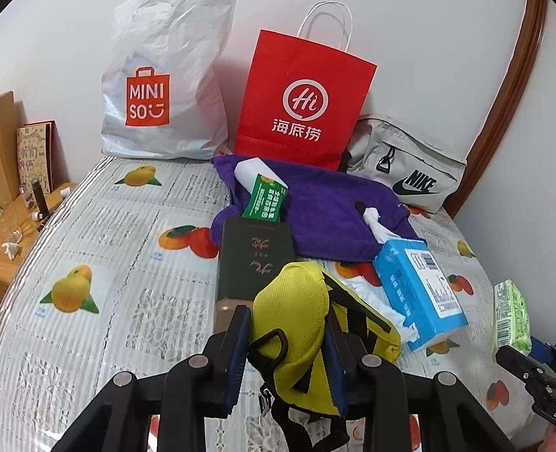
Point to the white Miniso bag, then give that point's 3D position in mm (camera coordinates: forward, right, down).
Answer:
[163, 80], at (324, -177, -231)

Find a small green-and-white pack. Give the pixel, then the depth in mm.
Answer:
(261, 194), 375 mm

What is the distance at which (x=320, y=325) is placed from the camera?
94 millimetres

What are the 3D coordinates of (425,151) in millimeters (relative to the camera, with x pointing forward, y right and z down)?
(523, 351, -187)

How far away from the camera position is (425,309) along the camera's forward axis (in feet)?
0.864

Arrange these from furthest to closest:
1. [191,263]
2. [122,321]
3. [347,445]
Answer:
[191,263], [122,321], [347,445]

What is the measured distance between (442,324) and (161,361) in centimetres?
31.7

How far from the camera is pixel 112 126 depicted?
1.238 feet

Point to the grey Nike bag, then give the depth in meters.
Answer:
(408, 167), 0.523 meters

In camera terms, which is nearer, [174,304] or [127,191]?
[174,304]

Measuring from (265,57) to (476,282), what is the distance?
629mm

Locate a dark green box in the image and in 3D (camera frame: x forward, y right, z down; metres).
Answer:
(253, 259), at (0.247, -0.024, 0.032)

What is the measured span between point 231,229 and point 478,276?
22.13 inches

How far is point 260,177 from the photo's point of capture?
403 mm

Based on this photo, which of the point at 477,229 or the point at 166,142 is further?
the point at 477,229

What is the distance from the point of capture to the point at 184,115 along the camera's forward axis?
0.376 m

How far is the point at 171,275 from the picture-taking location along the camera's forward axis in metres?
0.277

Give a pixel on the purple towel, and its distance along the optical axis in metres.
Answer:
(321, 209), 0.453 metres

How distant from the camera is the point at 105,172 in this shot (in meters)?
0.384

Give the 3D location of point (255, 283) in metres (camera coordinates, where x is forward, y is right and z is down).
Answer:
(0.226, -0.021, 0.052)

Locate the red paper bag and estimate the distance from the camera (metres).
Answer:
(309,96), 0.440 metres

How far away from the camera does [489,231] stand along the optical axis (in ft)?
1.972

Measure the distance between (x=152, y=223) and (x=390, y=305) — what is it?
1.173ft
